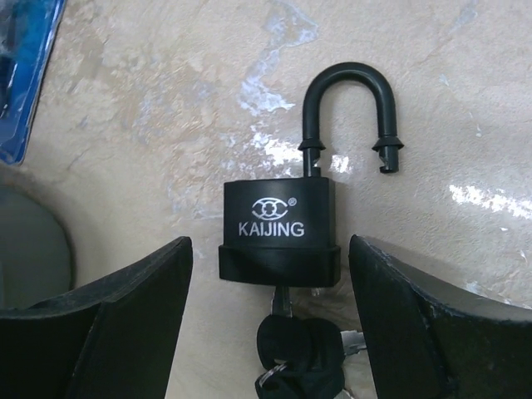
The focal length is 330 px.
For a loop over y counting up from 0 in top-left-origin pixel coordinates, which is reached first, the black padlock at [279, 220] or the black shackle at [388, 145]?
The black shackle.
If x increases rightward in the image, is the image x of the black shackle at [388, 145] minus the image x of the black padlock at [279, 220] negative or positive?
Positive.
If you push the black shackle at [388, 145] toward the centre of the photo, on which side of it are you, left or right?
Right.
